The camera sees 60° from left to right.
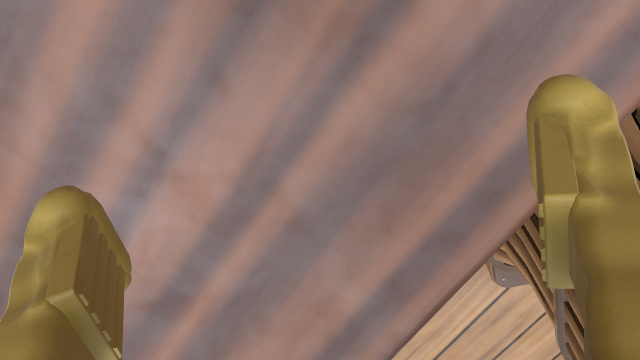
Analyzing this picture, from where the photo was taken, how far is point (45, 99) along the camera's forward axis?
27.9 cm

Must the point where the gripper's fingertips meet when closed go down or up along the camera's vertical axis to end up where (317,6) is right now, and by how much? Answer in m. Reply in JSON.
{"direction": "up", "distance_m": 0.080}

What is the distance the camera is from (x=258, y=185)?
30.6cm

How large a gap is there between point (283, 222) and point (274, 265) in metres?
0.033

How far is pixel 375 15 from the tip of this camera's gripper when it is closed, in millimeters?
147

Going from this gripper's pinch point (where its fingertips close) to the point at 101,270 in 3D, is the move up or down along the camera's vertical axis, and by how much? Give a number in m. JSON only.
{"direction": "down", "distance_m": 0.019}

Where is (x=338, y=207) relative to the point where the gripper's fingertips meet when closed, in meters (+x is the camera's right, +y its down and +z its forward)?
(0.012, 0.015, 0.179)

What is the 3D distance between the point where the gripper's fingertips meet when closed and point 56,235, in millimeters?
58

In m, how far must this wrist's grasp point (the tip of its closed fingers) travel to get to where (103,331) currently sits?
0.056

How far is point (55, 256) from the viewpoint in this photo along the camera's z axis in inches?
4.51

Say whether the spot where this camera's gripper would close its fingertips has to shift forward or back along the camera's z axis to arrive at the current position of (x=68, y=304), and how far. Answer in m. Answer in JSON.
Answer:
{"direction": "back", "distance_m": 0.031}

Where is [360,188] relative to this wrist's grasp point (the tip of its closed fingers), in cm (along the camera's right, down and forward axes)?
(2.4, 0.4, 17.2)

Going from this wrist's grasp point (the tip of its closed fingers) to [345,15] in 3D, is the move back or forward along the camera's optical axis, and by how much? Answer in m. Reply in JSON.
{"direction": "forward", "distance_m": 0.122}

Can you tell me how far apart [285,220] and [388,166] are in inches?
2.63

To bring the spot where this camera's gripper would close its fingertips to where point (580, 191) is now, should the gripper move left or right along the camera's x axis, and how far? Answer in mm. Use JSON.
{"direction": "right", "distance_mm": 45}

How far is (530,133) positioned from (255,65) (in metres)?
0.174

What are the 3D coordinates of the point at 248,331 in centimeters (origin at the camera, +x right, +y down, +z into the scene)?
(-4.7, 9.9, 36.6)

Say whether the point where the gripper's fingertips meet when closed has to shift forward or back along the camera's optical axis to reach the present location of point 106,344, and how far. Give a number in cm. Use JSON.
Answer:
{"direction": "back", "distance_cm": 2.5}

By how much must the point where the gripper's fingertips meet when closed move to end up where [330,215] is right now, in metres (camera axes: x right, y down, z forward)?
(0.008, 0.020, 0.181)

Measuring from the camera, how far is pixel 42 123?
0.938 ft
